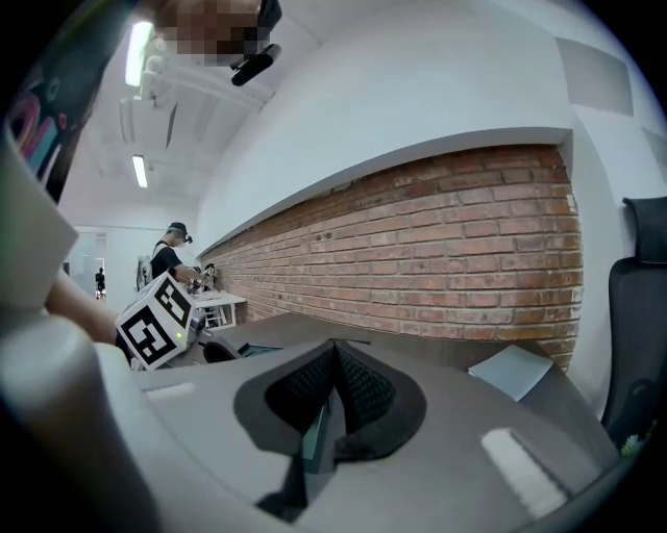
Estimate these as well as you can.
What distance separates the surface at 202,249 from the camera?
2.38 m
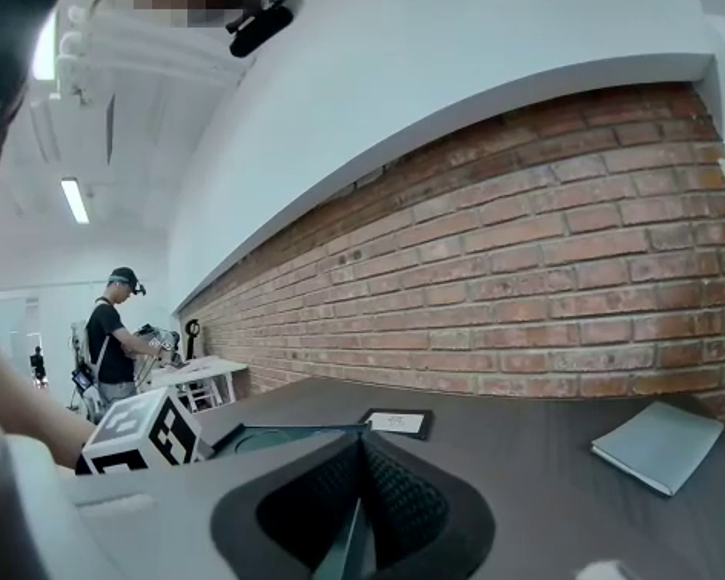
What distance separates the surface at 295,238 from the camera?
1.01 m
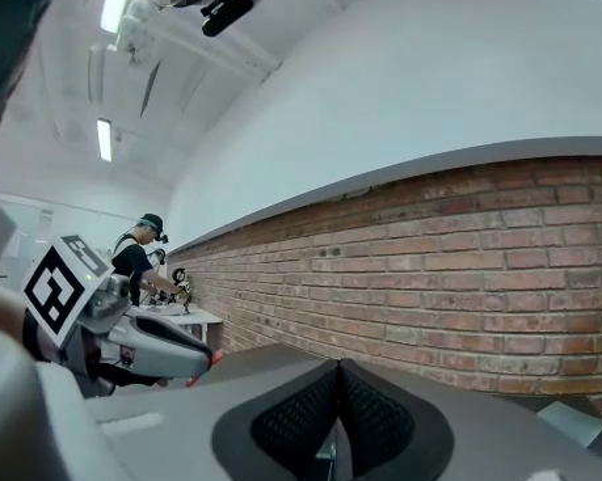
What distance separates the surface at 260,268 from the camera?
1.18 m
